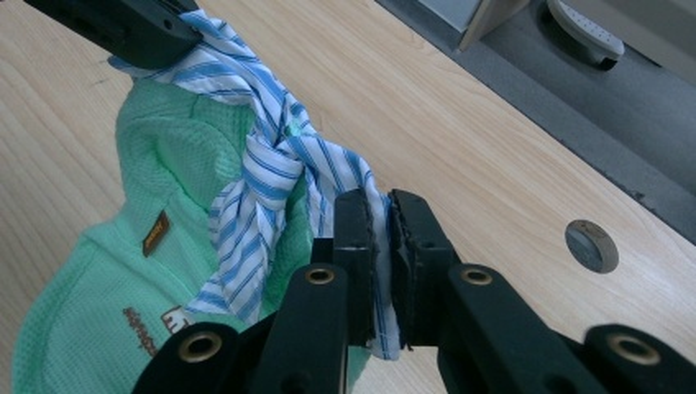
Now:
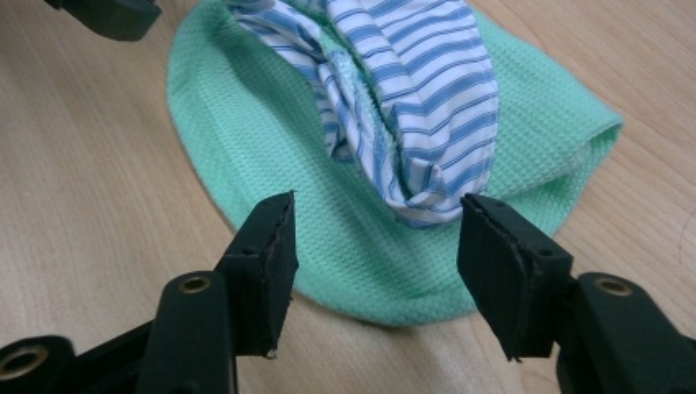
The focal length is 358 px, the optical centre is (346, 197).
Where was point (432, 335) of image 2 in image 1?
out of view
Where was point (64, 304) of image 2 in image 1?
out of view
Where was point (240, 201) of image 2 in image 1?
out of view
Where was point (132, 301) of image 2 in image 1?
out of view
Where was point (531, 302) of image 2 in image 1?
on the gripper
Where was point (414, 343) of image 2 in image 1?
out of view
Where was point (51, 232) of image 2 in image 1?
out of view
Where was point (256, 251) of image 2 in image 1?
on the gripper
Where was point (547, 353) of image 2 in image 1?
on the gripper
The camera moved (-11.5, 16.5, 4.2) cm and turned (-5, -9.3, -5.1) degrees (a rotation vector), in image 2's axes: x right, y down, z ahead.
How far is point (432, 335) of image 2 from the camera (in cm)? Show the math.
Match in image 1: out of view, so can't triangulate
Estimated depth ≈ 12.2 cm
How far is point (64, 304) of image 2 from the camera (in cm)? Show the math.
Match in image 1: out of view, so can't triangulate
Estimated depth ≈ 11.8 cm
